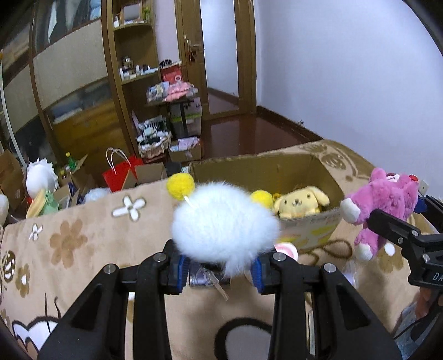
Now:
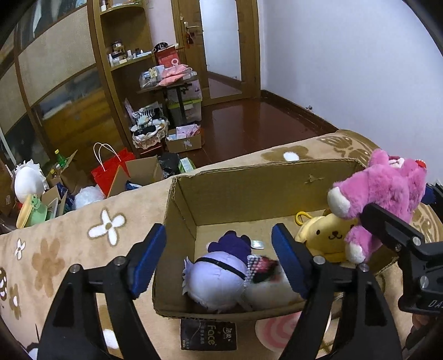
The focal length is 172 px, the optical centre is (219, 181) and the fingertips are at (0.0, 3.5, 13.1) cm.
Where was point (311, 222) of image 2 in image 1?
[281, 198]
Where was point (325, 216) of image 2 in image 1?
[291, 192]
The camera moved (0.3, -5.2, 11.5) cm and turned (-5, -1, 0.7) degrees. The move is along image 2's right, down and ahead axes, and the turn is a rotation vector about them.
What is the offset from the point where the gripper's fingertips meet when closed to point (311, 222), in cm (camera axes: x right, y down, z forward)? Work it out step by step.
Match in image 1: (281, 198)
Lens distortion: too large to triangulate
Estimated depth ≈ 20.2 cm
Right of the camera ≈ 12.4 cm
Down from the camera ≈ 5.6 cm
Offset = (right, down, depth) - fingertips = (12.4, 5.6, 20.2) - (0.0, 3.5, 13.1) = (12.4, 2.1, 7.1) cm
Would closing now pinch that exact spot? no
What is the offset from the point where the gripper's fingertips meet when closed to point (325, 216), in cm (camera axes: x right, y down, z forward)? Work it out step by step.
Match in image 1: (291, 192)
Lens distortion: too large to triangulate
Estimated depth ≈ 19.9 cm
Right of the camera ≈ 14.6 cm
Down from the camera ≈ 4.8 cm
Offset = (right, down, depth) - fingertips = (14.6, 4.8, 19.9) - (0.0, 3.5, 13.1) = (14.6, 1.3, 6.8) cm
Would closing now pinch that exact spot? no
